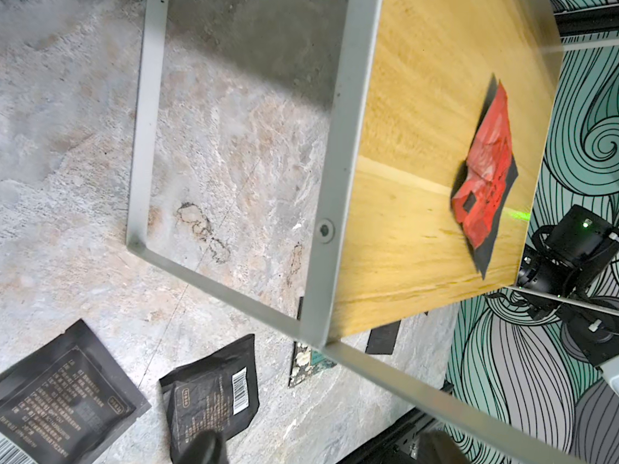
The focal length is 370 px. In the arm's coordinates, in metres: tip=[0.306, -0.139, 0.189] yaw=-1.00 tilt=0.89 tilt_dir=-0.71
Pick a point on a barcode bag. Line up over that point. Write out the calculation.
Barcode bag: pixel (17, 445)
Going straight down, the gripper lands at: (78, 284)
Gap right in the picture ≈ -0.040 m
Gap up in the picture ≈ -0.077 m
Picture right, in the arm's axes = (cos(yaw), sin(yaw)) = (cos(-1.00), sin(-1.00)) = (0.540, -0.841)
Picture up, in the arm's axes = (-sin(yaw), cos(yaw)) = (0.841, 0.540)
Move = gap right × picture right + gap up × picture up = -0.040 × (0.540, -0.841) + (-0.077) × (0.841, 0.540) = (-0.086, -0.008) m
Target = tip + move = (0.306, -0.139) + (-0.086, -0.008) = (0.220, -0.147) m
Distance to move = √((-0.086)² + (-0.008)²) = 0.086 m
Already lined up (within 0.02 m)? 0.086 ≥ 0.02, so no
